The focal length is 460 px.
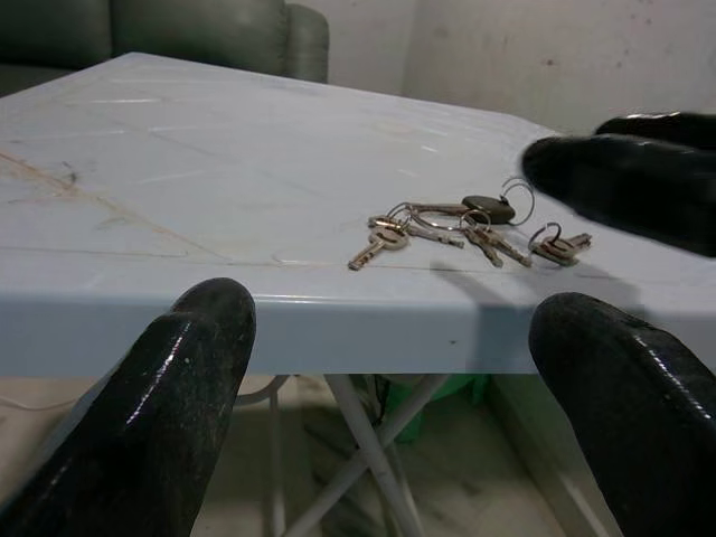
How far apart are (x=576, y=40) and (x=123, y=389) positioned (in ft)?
3.771

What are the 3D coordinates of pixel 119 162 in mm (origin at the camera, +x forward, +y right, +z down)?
(314, -170, -71)

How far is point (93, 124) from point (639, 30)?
92.3 cm

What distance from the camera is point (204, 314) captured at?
0.264ft

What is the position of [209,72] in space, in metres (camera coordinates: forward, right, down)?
(0.756, -0.257, -0.322)

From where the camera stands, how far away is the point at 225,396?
0.083 meters

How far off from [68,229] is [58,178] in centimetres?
7.5

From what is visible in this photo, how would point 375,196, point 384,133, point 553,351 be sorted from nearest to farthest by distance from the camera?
point 553,351 → point 375,196 → point 384,133

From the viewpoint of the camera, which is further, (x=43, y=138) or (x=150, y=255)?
(x=43, y=138)

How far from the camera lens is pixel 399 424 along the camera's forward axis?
1.903ft

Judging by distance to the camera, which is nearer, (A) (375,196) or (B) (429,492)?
(A) (375,196)

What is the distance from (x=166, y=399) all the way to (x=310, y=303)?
0.459 feet

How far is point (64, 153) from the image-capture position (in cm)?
31.2

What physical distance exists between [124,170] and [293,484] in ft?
2.636

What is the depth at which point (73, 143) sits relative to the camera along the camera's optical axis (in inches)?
13.20

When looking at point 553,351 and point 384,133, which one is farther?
point 384,133

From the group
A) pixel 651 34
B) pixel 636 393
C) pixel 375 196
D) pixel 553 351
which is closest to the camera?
pixel 636 393

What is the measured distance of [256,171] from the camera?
0.345m

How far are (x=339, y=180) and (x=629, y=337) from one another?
11.69 inches

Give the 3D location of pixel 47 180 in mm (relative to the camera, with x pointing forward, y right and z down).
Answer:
(267, -187, -50)

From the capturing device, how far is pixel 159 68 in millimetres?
725

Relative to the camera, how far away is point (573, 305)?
0.093m

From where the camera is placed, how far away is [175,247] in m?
0.221
